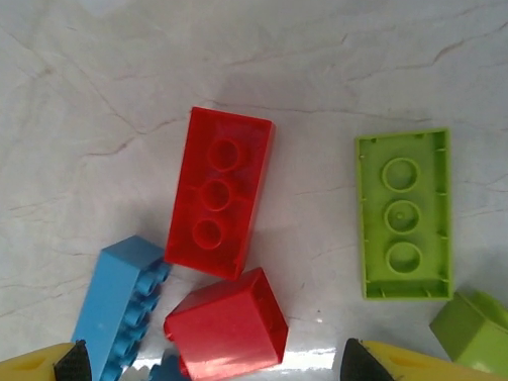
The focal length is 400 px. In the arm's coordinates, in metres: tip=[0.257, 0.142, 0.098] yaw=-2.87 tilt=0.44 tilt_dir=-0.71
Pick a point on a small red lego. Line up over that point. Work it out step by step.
Small red lego: at (227, 329)
Spot straight below the gripper: (255, 289)
Error right in the picture: about -0.011 m
Error up in the picture: about -0.016 m
Picture right, in the arm's axes = (cos(yaw), sin(yaw)) = (cos(-2.87), sin(-2.87)) = (-0.963, -0.268)
Picture up, in the arm's axes = (-sin(yaw), cos(yaw)) = (0.268, -0.963)
Move = error right * picture right + error up * picture up = -0.011 * (-0.963, -0.268) + (-0.016) * (0.268, -0.963) = (0.006, 0.018) m
New position = tip + move = (0.257, 0.142) + (0.006, 0.018) = (0.263, 0.160) m
Length of the move = sqrt(0.006^2 + 0.018^2) = 0.019 m
Already lined up (within 0.02 m)? 0.019 < 0.02, so yes
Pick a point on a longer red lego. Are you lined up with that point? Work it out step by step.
Longer red lego: at (227, 145)
Spot straight below the gripper: (255, 289)
Error right in the picture: about -0.012 m
Error up in the picture: about 0.055 m
Picture right, in the arm's axes = (cos(yaw), sin(yaw)) = (cos(-2.87), sin(-2.87)) = (-0.963, -0.268)
Picture up, in the arm's axes = (-sin(yaw), cos(yaw)) = (0.268, -0.963)
Move = error right * picture right + error up * picture up = -0.012 * (-0.963, -0.268) + 0.055 * (0.268, -0.963) = (0.026, -0.050) m
New position = tip + move = (0.257, 0.142) + (0.026, -0.050) = (0.283, 0.092) m
Length of the move = sqrt(0.026^2 + (-0.050)^2) = 0.056 m
Lined up (within 0.02 m)? 0.056 >= 0.02, so no
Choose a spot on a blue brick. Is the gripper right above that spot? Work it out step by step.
Blue brick: at (122, 297)
Spot straight below the gripper: (255, 289)
Error right in the picture: about -0.054 m
Error up in the picture: about -0.006 m
Picture right, in the arm's axes = (cos(yaw), sin(yaw)) = (cos(-2.87), sin(-2.87)) = (-0.963, -0.268)
Picture up, in the arm's axes = (-sin(yaw), cos(yaw)) = (0.268, -0.963)
Move = error right * picture right + error up * picture up = -0.054 * (-0.963, -0.268) + (-0.006) * (0.268, -0.963) = (0.050, 0.020) m
New position = tip + move = (0.257, 0.142) + (0.050, 0.020) = (0.307, 0.162) m
Length of the move = sqrt(0.050^2 + 0.020^2) = 0.054 m
Lined up (within 0.02 m)? 0.054 >= 0.02, so no
